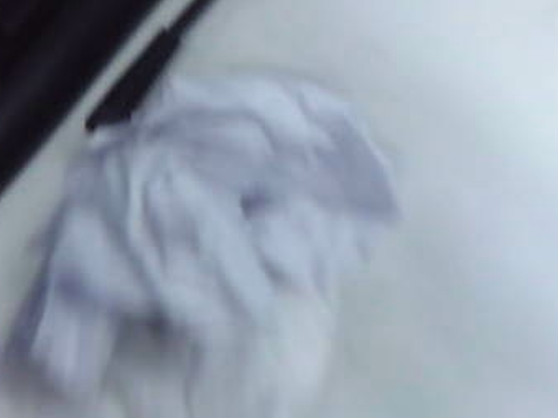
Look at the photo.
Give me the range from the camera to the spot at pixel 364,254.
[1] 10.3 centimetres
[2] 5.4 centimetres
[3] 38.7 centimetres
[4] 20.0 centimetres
4
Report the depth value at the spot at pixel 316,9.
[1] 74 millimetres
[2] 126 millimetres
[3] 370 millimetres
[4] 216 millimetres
4
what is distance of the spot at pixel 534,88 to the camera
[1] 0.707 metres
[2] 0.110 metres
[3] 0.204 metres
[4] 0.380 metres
3
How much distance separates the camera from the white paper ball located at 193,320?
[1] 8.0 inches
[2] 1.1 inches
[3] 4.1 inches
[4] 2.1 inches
1
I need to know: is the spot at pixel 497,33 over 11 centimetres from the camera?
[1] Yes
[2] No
1
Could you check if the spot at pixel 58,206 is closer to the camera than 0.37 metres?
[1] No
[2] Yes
2
